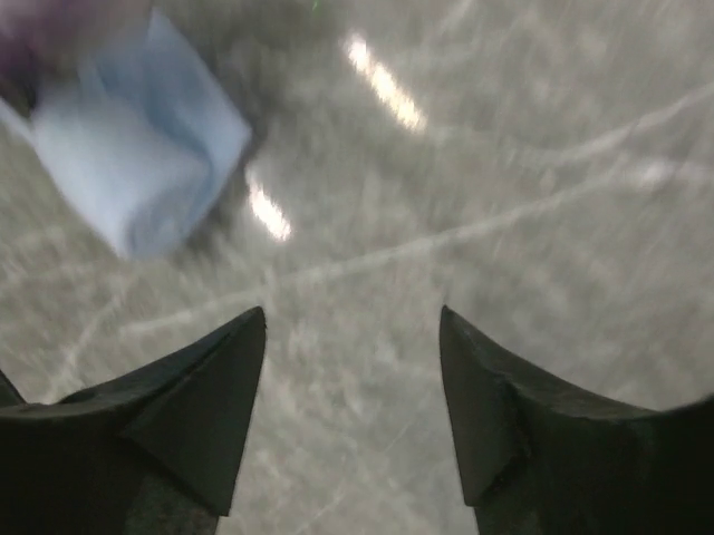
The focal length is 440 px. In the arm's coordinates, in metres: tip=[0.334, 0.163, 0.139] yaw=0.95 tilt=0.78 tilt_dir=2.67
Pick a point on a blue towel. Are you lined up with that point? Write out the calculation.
Blue towel: pixel (142, 142)
Going straight down, the gripper lands at: (390, 274)
Error right in the picture ~ -0.137 m
Error up in the picture ~ 0.078 m
Picture right, in the arm's axes = (cos(yaw), sin(yaw)) = (cos(0.95), sin(0.95)) = (0.582, 0.813)
Picture up, in the arm's axes = (-sin(yaw), cos(yaw)) = (-0.813, 0.582)
Move = error right * picture right + error up * picture up = -0.137 * (0.582, 0.813) + 0.078 * (-0.813, 0.582) = (-0.143, -0.066) m
Goal = tip + move = (0.334, 0.163) + (-0.143, -0.066) = (0.191, 0.097) m
Distance to move = sqrt((-0.143)**2 + (-0.066)**2) = 0.157 m
Lined up (within 0.02 m)? 0.157 >= 0.02, so no
